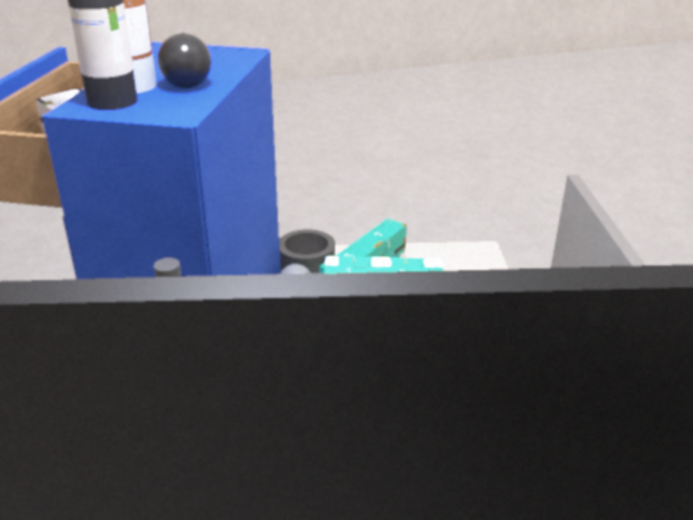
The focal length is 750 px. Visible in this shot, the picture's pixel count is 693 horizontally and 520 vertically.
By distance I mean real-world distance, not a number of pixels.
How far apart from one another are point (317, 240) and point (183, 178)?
487 mm

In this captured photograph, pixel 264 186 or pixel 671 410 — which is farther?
pixel 264 186

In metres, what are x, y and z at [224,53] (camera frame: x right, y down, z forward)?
(-0.176, -0.296, 1.075)

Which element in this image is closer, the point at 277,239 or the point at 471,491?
the point at 471,491

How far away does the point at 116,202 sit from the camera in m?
0.902

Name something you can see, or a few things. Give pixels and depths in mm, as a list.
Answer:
- ball (184, 61): 901 mm

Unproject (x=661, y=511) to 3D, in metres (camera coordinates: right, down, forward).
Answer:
(0.186, 0.148, 0.441)

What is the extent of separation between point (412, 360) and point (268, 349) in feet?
0.235

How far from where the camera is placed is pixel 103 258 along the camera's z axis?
950 millimetres

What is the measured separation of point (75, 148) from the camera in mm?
873

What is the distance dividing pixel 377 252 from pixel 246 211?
0.808 ft

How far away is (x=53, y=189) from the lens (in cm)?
92.8

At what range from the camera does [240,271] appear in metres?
1.057

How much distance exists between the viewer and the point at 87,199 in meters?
0.908

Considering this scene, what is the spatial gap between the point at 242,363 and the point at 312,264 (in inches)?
35.24

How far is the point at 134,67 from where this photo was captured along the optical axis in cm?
91.4

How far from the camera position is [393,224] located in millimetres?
1256

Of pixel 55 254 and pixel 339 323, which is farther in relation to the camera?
pixel 55 254
